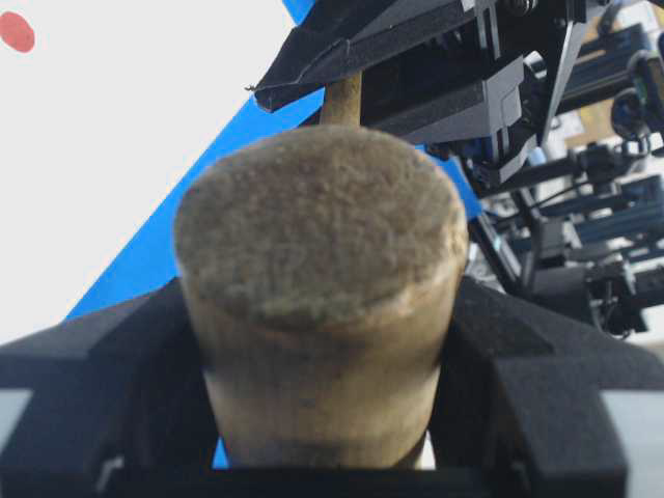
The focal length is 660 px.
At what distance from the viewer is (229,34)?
480mm

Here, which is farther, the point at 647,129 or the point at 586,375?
the point at 647,129

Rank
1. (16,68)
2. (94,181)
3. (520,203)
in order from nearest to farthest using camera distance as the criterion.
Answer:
(16,68) < (94,181) < (520,203)

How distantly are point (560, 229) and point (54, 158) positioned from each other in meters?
0.766

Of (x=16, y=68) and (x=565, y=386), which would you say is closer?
(x=565, y=386)

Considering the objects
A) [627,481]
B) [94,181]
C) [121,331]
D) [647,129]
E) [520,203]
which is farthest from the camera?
[520,203]

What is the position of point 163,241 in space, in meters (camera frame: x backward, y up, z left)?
(-0.380, 0.003, 0.091)

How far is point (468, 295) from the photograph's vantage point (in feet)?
0.424

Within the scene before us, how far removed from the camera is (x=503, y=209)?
883 mm

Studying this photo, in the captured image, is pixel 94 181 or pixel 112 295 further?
pixel 94 181

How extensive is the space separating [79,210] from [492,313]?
10.66 inches

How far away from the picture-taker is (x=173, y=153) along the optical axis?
1.320 ft

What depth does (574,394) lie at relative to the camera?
9.1 cm

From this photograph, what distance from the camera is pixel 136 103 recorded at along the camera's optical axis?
38.7 cm

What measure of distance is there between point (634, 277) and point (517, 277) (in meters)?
0.138

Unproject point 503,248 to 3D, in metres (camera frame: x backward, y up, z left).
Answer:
(-0.822, -0.003, -0.227)

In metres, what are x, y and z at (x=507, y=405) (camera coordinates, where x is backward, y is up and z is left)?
(-0.089, -0.021, -0.025)

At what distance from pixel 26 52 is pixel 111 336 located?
0.247 metres

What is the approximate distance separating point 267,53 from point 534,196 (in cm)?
46.4

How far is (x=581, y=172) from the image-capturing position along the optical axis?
0.759 m

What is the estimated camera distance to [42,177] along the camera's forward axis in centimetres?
32.2

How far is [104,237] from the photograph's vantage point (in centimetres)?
34.5

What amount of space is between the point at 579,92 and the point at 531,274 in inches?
9.25
